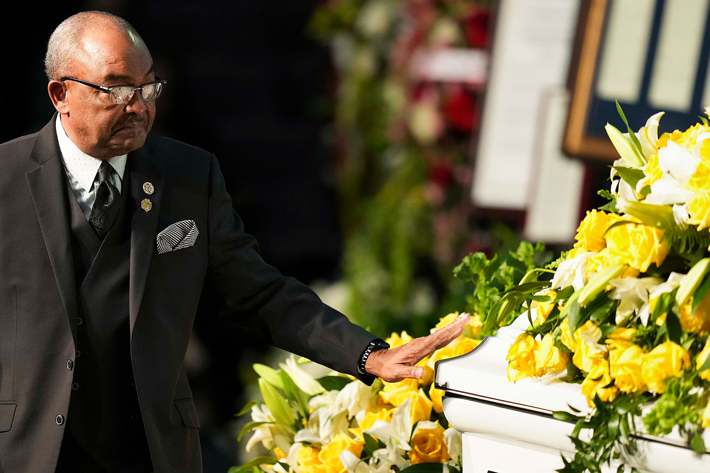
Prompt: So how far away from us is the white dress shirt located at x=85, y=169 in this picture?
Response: approximately 2.22 meters

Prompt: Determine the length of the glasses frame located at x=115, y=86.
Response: approximately 0.16 meters

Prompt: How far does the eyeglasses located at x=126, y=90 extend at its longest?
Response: approximately 0.15 meters

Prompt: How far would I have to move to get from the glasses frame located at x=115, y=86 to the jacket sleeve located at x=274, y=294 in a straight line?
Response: approximately 0.45 meters

